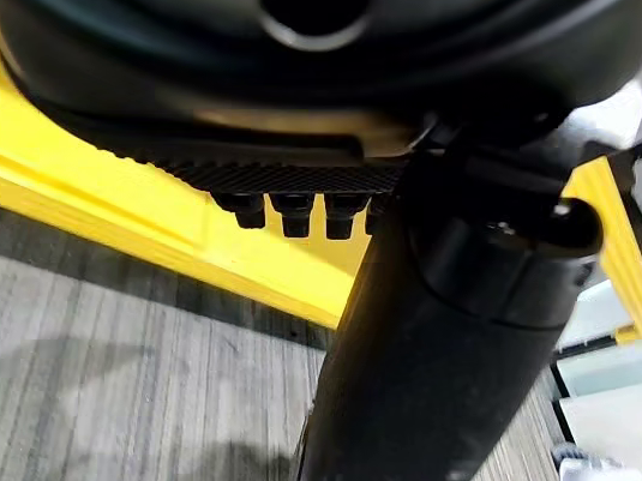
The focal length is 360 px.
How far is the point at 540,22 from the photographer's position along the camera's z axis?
0.152 feet

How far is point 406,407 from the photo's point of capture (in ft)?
0.243

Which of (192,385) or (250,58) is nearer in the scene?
(250,58)

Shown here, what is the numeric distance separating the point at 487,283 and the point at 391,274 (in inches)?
0.68

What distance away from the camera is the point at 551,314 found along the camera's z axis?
64 millimetres

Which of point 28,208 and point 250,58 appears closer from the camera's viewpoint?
point 250,58

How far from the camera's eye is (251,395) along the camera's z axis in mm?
594

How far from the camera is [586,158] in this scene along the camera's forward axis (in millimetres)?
61

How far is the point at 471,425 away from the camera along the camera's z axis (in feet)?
0.241

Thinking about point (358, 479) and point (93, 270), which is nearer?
point (358, 479)

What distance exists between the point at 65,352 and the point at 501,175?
547 mm

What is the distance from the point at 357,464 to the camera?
8.1cm

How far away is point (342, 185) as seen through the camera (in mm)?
91

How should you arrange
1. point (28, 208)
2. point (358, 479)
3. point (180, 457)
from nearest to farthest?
point (358, 479)
point (28, 208)
point (180, 457)

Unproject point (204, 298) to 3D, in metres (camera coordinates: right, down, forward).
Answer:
(-0.201, 0.100, 0.623)

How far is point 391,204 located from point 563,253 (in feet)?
0.101

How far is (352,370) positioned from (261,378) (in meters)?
0.594

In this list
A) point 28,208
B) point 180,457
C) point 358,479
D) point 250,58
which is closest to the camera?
point 250,58

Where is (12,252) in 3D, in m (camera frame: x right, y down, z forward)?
(-0.392, 0.016, 0.463)

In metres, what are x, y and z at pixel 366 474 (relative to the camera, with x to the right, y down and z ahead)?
(0.011, 0.055, 0.082)

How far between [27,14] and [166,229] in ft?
1.276

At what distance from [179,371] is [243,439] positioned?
0.145 metres

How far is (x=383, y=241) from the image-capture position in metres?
0.073
